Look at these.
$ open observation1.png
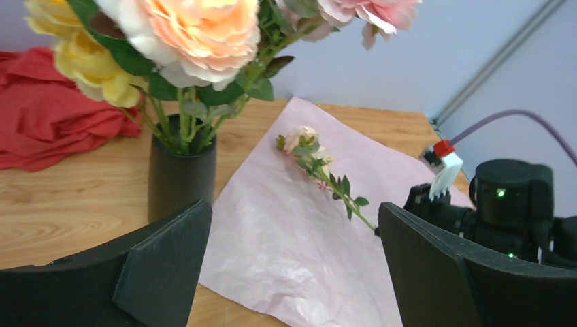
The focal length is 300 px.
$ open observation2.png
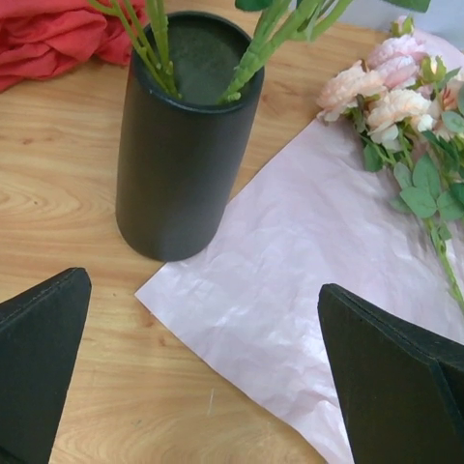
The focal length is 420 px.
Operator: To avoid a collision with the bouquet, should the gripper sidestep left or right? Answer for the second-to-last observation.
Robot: right
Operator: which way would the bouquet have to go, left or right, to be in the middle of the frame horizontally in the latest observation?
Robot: left
